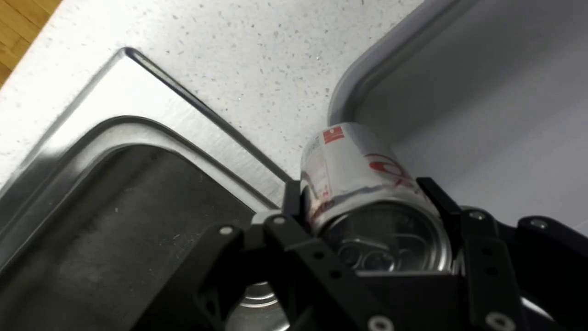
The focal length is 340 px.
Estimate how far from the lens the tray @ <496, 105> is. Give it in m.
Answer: about 0.267 meters
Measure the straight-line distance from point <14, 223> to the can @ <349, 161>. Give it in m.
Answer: about 0.315 meters
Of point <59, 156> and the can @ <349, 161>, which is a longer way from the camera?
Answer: point <59, 156>
